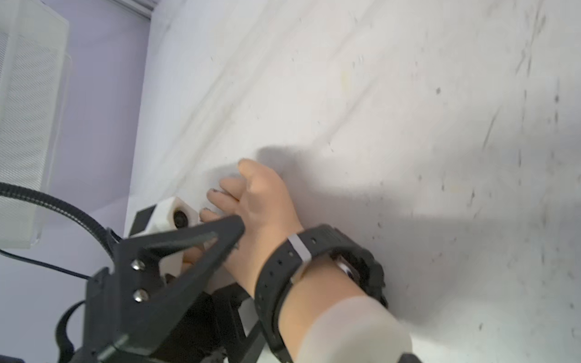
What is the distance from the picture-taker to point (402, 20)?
20.2 centimetres

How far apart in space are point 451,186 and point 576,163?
5.1 centimetres

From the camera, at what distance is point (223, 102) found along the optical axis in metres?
0.371

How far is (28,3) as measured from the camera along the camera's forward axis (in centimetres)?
44.8

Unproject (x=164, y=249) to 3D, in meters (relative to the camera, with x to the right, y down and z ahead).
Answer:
(-0.076, 0.039, 0.189)

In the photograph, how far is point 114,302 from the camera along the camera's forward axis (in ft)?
0.543

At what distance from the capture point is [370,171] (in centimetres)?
19.9

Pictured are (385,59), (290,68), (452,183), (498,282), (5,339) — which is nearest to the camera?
(498,282)

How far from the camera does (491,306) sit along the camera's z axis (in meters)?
0.136

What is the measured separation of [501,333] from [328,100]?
17.6cm

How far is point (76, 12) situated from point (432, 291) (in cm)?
76.6

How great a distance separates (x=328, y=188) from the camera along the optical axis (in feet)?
0.734

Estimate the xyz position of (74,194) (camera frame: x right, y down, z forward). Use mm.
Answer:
(-401, 24, 594)

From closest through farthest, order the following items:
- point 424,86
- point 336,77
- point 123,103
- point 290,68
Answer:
point 424,86, point 336,77, point 290,68, point 123,103

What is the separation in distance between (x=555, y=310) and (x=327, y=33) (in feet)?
0.737

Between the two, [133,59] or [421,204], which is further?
[133,59]

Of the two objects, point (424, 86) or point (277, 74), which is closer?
point (424, 86)

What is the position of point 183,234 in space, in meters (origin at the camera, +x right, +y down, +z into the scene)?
(-0.064, 0.030, 0.188)

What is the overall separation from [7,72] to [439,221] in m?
0.536

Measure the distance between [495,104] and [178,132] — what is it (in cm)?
40.9

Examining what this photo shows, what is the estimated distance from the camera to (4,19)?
19.52 inches

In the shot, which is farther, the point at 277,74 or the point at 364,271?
the point at 277,74

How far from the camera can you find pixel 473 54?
163 millimetres
